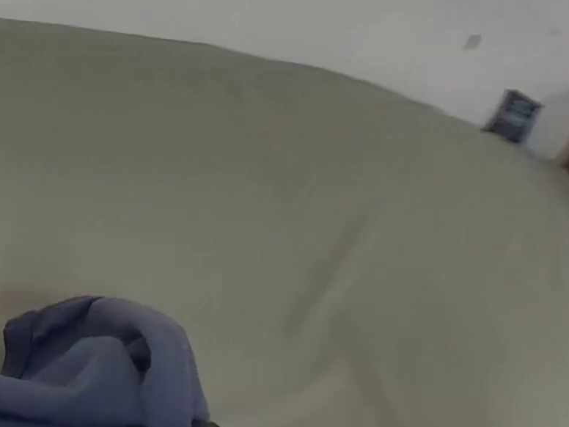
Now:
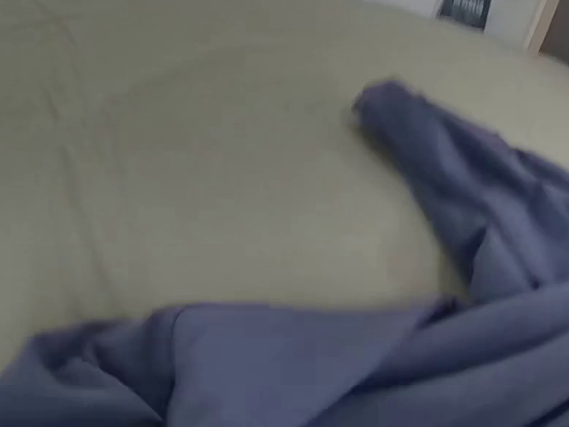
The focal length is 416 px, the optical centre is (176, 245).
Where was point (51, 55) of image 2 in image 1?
[266, 195]
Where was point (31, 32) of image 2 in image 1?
[231, 152]
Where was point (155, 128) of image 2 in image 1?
[367, 301]
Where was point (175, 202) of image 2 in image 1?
[392, 369]
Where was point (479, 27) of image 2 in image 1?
[518, 141]
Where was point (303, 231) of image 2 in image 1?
[448, 389]
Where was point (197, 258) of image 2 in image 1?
[408, 410]
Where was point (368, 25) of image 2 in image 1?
[452, 164]
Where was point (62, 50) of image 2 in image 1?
[271, 189]
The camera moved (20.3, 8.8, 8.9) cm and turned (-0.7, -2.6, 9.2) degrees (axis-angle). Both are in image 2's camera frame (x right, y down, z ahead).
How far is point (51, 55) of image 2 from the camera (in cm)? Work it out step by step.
Same point in image 1: (266, 195)
Lens distortion: too large to triangulate
Depth by eye ≈ 31.4 cm
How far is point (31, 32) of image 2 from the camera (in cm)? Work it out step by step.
Same point in image 1: (231, 152)
Lens distortion: too large to triangulate
Depth by eye ≈ 35.3 cm
